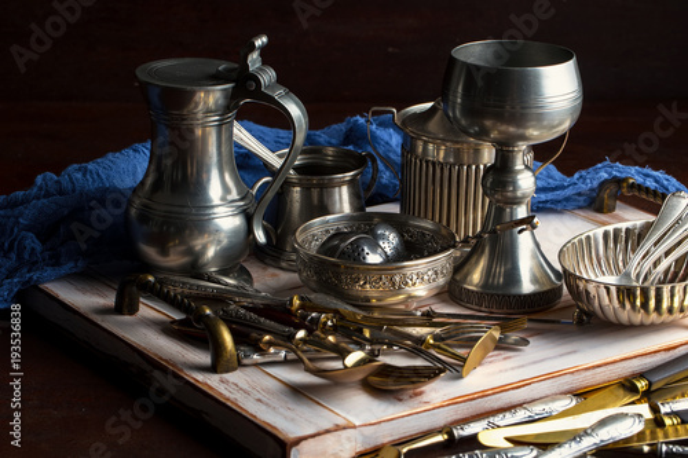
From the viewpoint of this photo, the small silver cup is 1.37 metres away.
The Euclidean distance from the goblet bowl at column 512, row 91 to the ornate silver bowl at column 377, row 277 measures 0.16 metres.
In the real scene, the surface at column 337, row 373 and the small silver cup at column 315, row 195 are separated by 0.25 metres, point to point.
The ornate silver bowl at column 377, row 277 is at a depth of 1.24 metres.
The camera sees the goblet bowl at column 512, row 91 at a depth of 1.23 metres.
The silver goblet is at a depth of 1.24 metres.
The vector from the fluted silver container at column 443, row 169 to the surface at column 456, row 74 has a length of 0.13 metres.
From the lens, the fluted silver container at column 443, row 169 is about 1.37 metres away.
